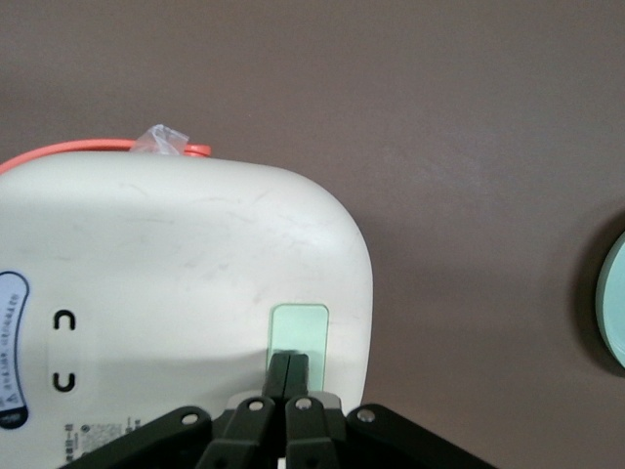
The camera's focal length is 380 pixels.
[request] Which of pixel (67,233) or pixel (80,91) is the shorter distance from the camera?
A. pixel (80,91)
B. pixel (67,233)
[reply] B
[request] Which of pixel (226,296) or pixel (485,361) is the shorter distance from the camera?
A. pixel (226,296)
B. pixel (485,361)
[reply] A
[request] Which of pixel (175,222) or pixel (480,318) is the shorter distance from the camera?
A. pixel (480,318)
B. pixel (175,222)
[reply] B
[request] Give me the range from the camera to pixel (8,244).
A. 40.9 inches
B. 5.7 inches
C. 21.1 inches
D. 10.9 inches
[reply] B
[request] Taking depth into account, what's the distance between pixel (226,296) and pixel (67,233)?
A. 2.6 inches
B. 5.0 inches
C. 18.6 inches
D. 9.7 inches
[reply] A
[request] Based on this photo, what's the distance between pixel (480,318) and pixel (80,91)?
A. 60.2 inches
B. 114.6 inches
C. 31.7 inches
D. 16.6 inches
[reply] D
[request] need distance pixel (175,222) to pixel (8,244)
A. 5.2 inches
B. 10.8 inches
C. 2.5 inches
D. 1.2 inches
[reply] C
